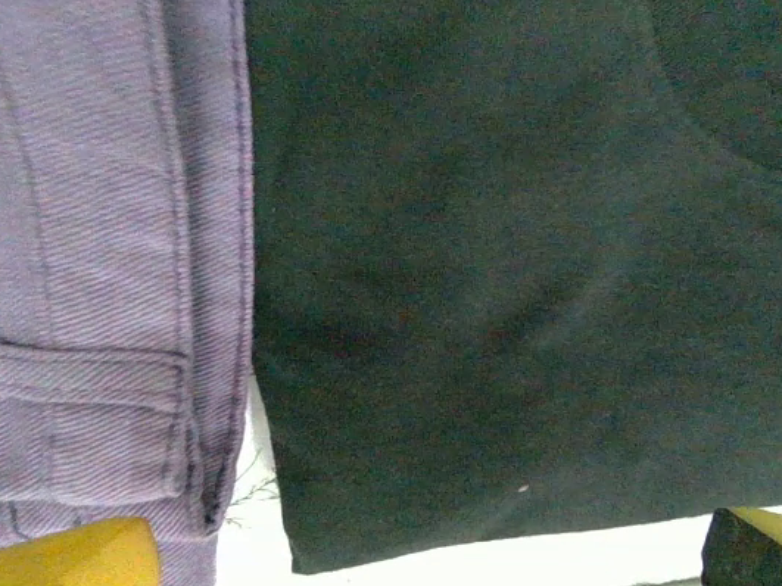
Please give the horizontal and the vertical move that line up the jaws with the shirt @ (x=564, y=242). Use centimetres. Leave out the unit. Count left and up as positive.
(-4.0, +2.2)
Please give the horizontal and the vertical move that line up the jaws with the trousers @ (x=78, y=271). Use centimetres. Leave out the unit. Use signs: + is left and up.
(+7.8, +2.9)
The shirt @ (x=564, y=242): how far in front of the fingers, along the direction the hand points? Use centimetres. Leave out the unit.
9.3
